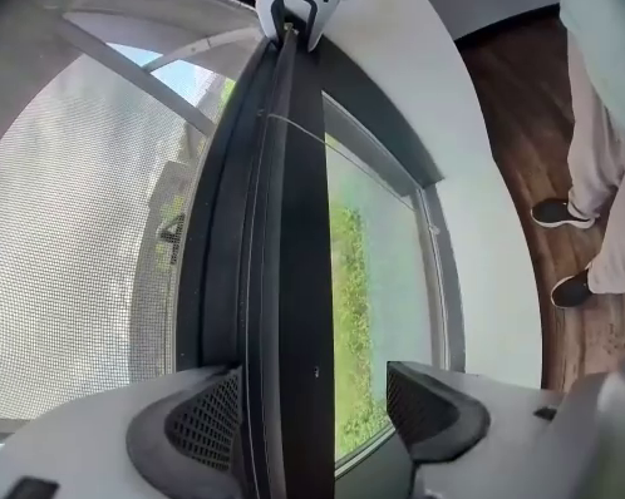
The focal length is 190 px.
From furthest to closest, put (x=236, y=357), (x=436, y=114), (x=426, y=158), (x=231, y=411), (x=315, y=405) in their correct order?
1. (x=426, y=158)
2. (x=436, y=114)
3. (x=315, y=405)
4. (x=236, y=357)
5. (x=231, y=411)

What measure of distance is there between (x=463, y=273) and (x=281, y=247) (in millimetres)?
819

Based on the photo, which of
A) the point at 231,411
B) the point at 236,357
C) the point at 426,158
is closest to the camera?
the point at 231,411

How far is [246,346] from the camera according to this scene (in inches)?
4.07

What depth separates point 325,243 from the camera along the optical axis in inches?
7.15

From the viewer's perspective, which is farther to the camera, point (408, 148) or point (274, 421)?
point (408, 148)

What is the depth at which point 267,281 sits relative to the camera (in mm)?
122

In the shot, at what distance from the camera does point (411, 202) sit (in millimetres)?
808

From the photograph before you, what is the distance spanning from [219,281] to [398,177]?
0.832 meters

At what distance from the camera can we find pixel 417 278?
0.654m

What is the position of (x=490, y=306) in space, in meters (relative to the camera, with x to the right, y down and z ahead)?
(0.678, 0.198, 0.537)

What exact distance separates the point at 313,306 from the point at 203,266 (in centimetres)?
8.9

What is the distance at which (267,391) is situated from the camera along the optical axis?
0.098 m

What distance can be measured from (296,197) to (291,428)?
0.613 ft

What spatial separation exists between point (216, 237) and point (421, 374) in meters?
0.130

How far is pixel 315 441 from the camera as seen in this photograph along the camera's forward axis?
108 millimetres

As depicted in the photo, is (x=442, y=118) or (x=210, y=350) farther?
(x=442, y=118)

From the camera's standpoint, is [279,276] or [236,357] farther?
[279,276]

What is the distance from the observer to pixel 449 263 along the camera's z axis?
696 millimetres

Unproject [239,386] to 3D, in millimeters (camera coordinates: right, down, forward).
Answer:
(-36, 64, 73)

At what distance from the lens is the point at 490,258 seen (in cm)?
57.8

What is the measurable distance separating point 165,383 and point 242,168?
0.478ft

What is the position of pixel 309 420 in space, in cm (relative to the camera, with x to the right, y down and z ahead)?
(-0.3, 13.2, 11.2)
